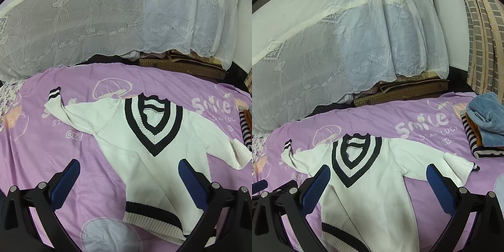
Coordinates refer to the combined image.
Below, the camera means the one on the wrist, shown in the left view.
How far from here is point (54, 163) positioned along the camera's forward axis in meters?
0.270

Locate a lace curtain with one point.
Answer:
[91, 29]

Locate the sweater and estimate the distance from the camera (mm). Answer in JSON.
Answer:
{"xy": [145, 155], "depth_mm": 298}

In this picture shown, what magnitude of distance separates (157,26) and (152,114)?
19.13 inches

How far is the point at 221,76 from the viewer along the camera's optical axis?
65.6cm

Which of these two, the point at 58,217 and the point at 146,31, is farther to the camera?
the point at 146,31

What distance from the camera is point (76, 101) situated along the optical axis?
1.372 feet

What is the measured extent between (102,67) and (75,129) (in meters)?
0.357

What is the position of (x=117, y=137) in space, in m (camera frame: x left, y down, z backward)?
(0.023, 0.032, -0.330)

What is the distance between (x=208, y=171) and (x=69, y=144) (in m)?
0.404

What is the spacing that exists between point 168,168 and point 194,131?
0.163m

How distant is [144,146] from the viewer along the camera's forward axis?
31.4 centimetres

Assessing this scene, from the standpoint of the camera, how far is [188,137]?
332 mm

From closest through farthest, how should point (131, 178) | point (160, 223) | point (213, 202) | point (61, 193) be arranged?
point (213, 202) < point (61, 193) < point (160, 223) < point (131, 178)

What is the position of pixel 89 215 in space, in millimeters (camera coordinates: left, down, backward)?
(85, 206, -207)

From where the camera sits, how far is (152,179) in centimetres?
25.4

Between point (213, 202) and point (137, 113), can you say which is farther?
point (137, 113)

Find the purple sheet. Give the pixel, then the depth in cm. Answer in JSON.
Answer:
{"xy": [33, 155], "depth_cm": 27.5}

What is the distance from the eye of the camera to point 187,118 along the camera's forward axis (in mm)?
376

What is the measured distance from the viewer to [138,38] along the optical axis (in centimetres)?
51.0
